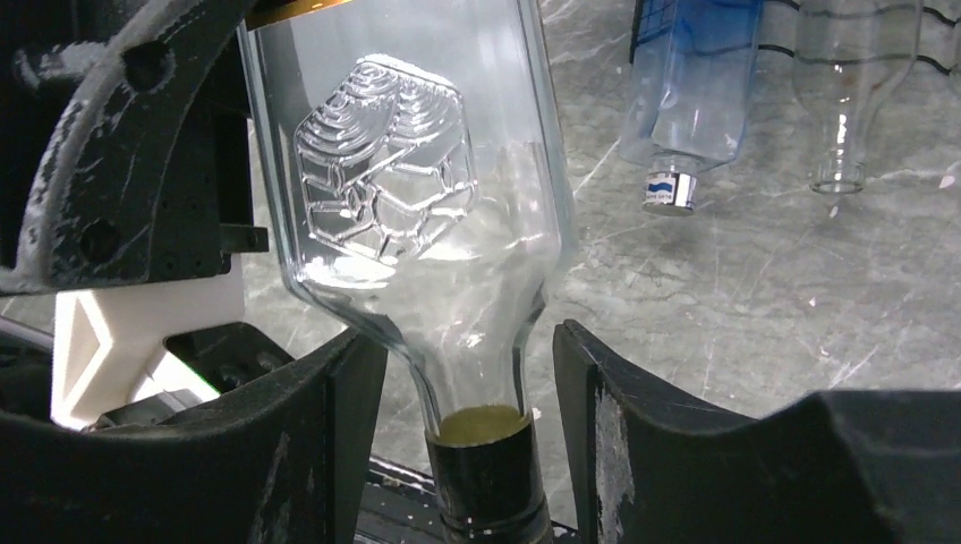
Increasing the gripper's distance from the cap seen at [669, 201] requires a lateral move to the left.
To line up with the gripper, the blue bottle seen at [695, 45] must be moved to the left in this image.
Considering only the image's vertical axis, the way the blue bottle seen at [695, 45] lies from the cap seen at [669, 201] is up.
